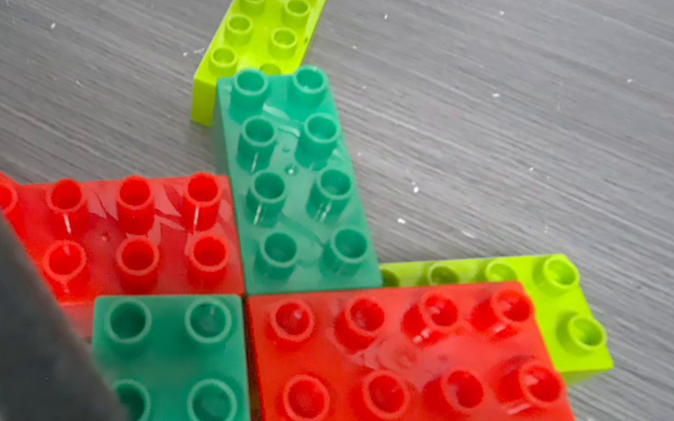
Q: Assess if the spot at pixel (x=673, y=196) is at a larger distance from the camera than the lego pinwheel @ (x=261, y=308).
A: Yep
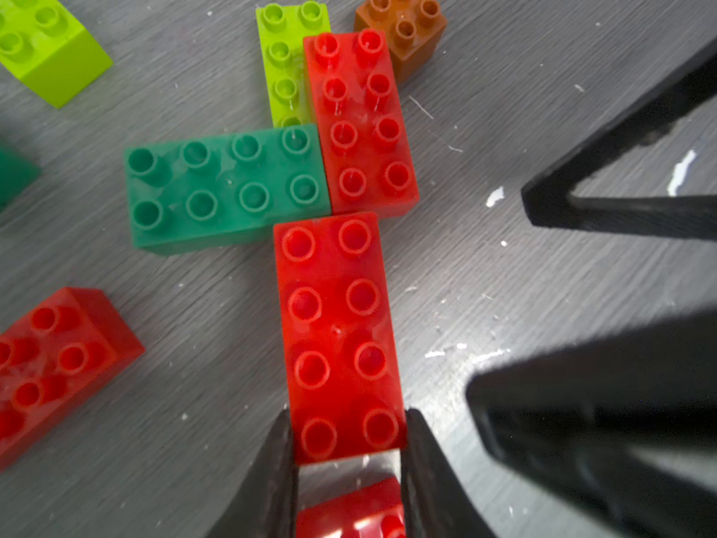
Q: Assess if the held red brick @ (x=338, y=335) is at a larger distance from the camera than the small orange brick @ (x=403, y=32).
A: Nope
